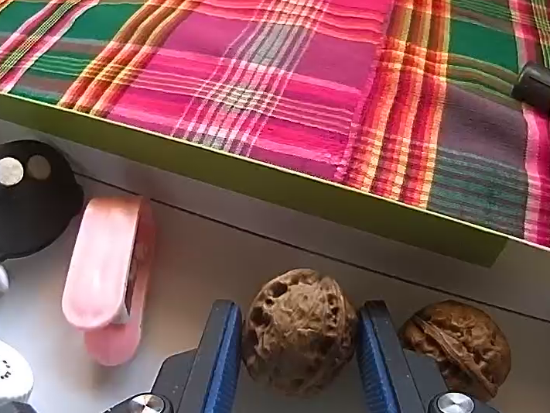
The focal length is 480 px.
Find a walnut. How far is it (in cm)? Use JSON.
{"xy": [299, 320], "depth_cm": 10.2}
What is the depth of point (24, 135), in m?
0.155
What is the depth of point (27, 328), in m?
0.127
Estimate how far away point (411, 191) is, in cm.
15.7
